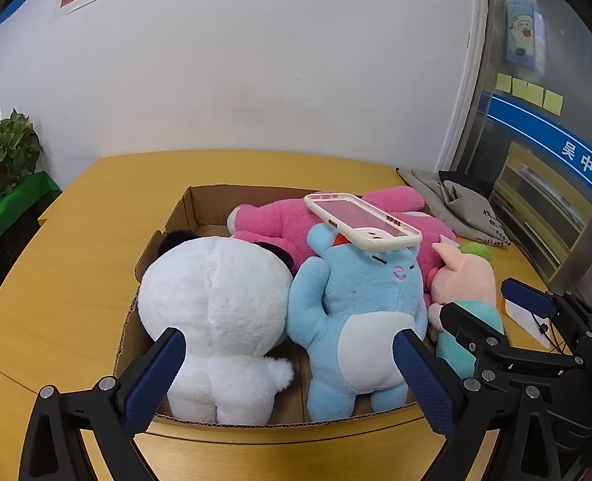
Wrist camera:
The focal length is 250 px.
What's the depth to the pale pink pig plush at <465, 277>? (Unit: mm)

259 millimetres

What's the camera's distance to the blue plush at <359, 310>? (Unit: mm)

210 millimetres

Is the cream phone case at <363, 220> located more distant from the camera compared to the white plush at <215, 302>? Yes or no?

yes

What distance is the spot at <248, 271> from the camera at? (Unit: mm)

211 millimetres

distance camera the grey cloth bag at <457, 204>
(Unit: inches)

22.6 inches

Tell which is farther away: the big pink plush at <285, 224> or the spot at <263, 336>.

the big pink plush at <285, 224>

